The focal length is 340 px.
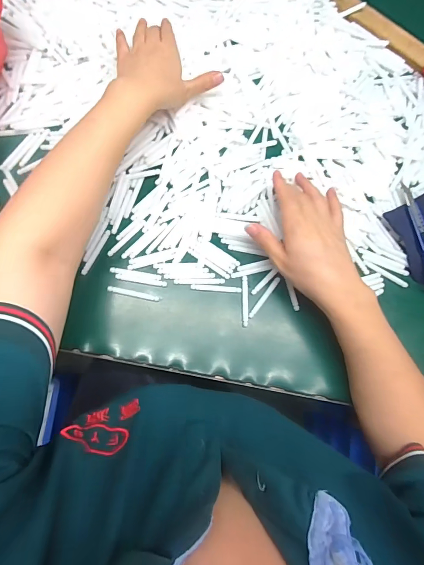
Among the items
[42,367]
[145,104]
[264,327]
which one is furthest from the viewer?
[264,327]

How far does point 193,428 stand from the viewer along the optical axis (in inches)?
10.80

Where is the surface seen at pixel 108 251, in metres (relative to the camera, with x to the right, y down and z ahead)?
(-0.121, -0.037, 0.395)

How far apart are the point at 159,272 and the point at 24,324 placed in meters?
0.19

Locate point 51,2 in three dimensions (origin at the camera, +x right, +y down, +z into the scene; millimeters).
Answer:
(-214, -373, 440)

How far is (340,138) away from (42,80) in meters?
0.39

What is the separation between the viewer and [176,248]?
0.40 metres

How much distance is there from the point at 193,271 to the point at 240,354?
0.355 ft

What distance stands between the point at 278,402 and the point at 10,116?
0.65m

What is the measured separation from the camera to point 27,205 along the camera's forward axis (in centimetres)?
26.6

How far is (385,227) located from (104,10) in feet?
1.53

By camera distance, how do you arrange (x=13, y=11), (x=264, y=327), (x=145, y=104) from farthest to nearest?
(x=13, y=11) → (x=264, y=327) → (x=145, y=104)

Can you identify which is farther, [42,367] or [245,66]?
[245,66]

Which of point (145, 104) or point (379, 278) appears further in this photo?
point (379, 278)

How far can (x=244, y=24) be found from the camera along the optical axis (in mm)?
467

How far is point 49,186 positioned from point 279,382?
303 mm

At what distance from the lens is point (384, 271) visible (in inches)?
16.77

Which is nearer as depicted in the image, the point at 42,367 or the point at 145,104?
the point at 42,367

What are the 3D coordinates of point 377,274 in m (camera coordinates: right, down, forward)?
(0.200, -0.010, 0.423)

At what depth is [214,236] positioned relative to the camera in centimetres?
41.3

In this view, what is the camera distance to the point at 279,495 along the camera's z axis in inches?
8.52

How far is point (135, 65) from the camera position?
14.26 inches

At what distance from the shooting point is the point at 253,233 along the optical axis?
0.38m
